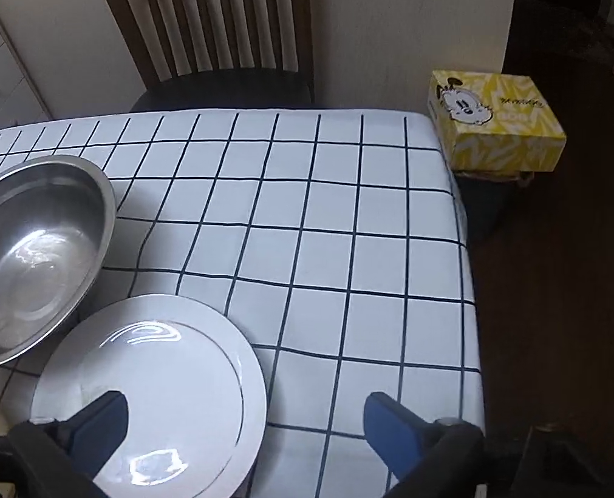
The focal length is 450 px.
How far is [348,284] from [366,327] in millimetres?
33

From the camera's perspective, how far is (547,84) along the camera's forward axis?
1623 mm

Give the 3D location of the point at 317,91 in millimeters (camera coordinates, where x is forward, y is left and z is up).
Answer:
(1110, -34, 404)

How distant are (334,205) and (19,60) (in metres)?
1.167

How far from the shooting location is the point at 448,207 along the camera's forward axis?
0.332m

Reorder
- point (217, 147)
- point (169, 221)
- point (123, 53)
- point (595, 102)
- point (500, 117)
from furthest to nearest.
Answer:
point (595, 102) > point (123, 53) > point (500, 117) > point (217, 147) > point (169, 221)

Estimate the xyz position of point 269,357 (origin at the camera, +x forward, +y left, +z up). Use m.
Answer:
(0.272, 0.023, -0.067)

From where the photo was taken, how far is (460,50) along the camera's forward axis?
96.1 centimetres

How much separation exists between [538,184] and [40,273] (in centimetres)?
136.6

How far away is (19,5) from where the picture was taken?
34.26 inches

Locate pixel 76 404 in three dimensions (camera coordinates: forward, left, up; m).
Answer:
(0.255, 0.150, -0.101)

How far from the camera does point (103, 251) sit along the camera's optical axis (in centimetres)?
26.1

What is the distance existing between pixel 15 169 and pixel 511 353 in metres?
1.030

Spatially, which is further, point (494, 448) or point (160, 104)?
point (160, 104)

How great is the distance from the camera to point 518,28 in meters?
1.898

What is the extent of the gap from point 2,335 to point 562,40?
2.479 m

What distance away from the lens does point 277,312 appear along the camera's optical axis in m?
0.289

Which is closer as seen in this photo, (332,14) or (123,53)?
(332,14)

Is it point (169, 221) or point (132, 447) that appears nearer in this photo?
point (132, 447)

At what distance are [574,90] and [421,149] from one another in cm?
174.3

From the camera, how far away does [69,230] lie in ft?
1.107

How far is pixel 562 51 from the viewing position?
1.792 meters

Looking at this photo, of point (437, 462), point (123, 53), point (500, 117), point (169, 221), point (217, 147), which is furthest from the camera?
point (123, 53)
